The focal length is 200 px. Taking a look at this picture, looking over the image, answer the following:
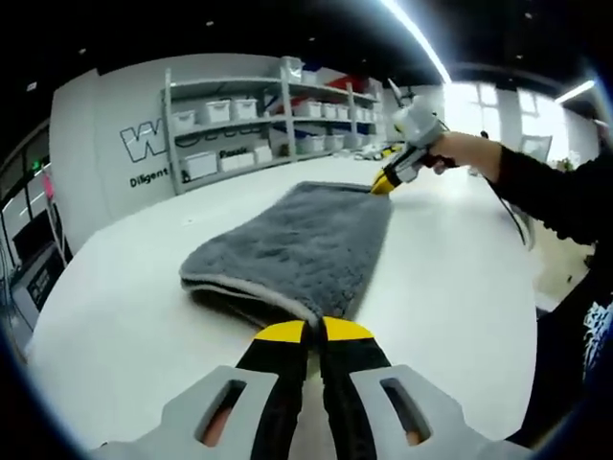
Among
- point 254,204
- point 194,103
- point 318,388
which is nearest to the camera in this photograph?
point 318,388

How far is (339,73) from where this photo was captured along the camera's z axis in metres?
3.225

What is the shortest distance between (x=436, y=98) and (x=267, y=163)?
4.373 metres

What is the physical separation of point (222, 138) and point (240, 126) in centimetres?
30.1

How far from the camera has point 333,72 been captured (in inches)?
123.86

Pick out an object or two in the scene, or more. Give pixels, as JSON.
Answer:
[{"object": "white worktop", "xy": [124, 316]}]

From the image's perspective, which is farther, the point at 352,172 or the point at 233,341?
the point at 352,172

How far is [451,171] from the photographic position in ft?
2.248

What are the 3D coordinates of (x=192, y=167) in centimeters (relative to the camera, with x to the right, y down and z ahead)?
(-126.0, -67.3, 185.9)

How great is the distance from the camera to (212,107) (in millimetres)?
1576

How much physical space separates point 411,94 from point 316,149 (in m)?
1.694

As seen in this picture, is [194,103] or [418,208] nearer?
[418,208]

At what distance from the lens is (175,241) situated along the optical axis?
0.317 m

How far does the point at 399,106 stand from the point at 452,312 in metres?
1.999

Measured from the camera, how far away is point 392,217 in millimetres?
308

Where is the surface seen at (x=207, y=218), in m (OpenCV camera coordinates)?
(-0.230, -0.024, 0.414)

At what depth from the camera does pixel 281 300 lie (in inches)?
5.03

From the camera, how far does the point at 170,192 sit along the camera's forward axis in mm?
2042
